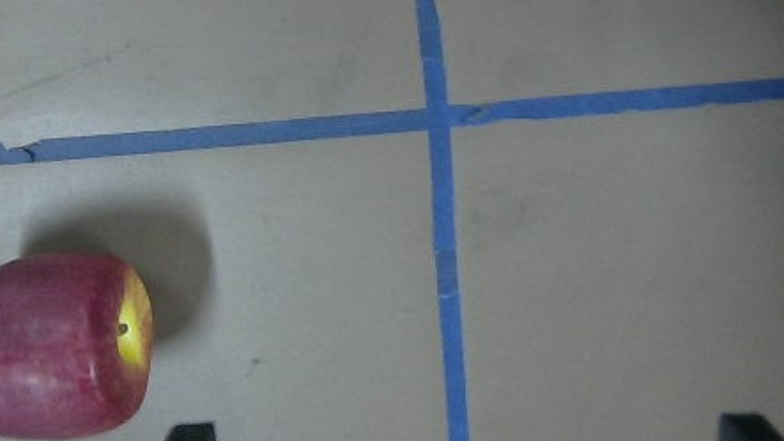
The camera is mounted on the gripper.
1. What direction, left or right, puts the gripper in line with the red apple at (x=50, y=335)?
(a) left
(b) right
(a) left
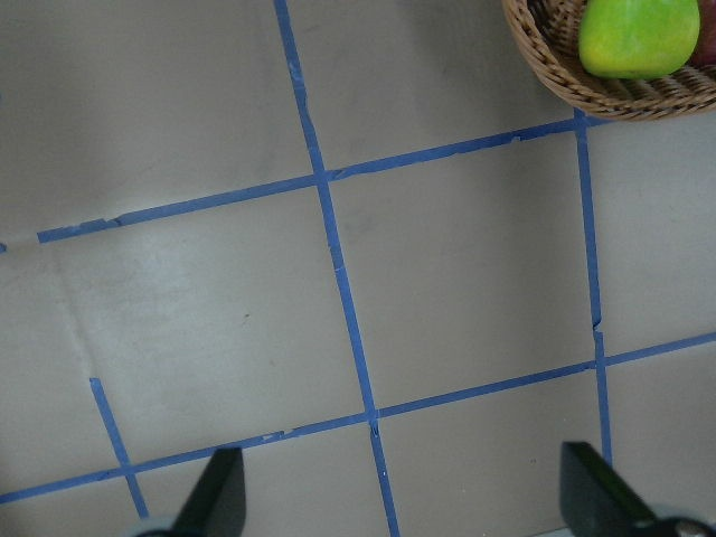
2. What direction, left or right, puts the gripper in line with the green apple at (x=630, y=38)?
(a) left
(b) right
(b) right
